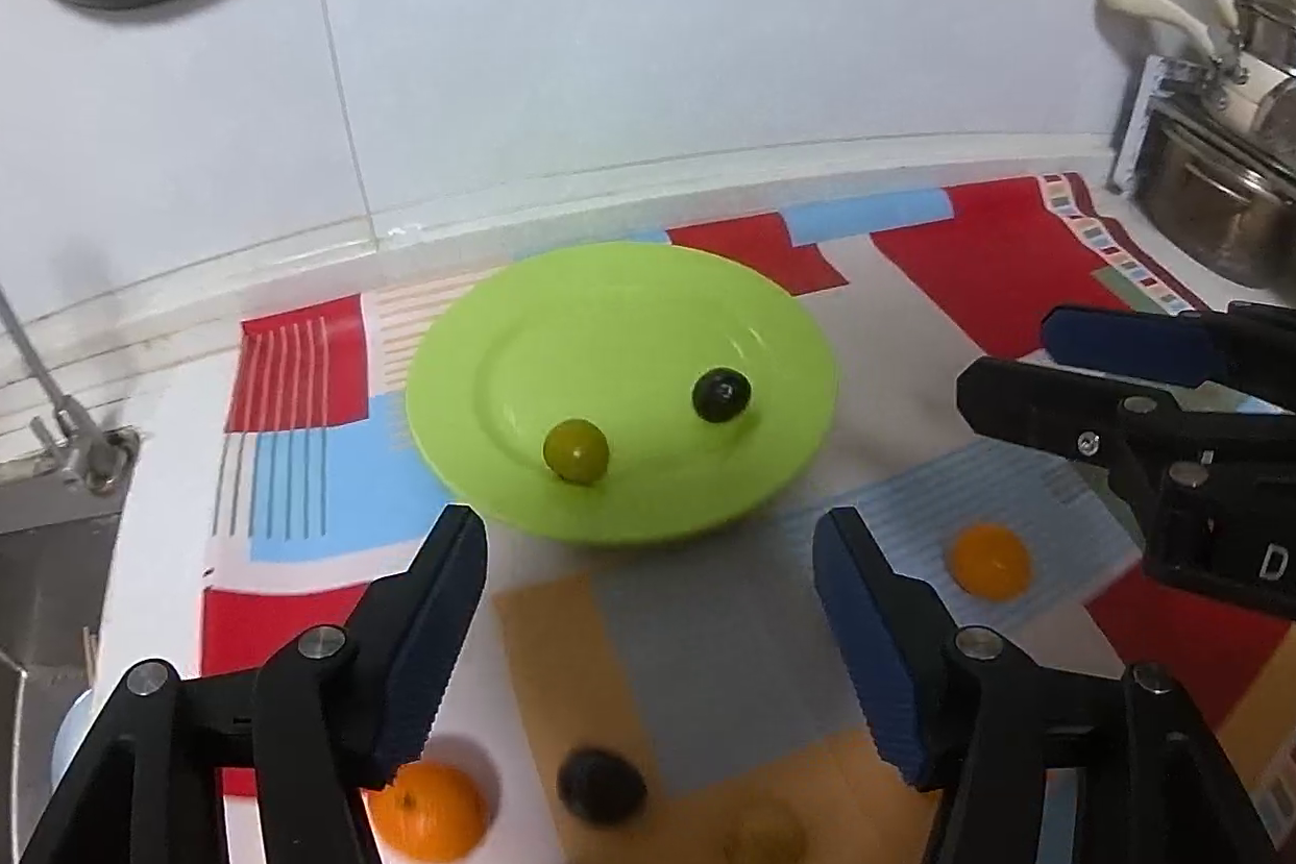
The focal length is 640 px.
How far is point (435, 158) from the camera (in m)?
0.36
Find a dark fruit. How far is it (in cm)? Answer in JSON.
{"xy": [602, 787], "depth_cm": 16.7}
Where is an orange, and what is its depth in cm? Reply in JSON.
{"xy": [989, 561], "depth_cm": 22.3}
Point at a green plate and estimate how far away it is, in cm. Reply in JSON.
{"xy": [607, 336], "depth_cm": 35.9}
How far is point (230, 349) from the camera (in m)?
0.36
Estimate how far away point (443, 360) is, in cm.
32.9
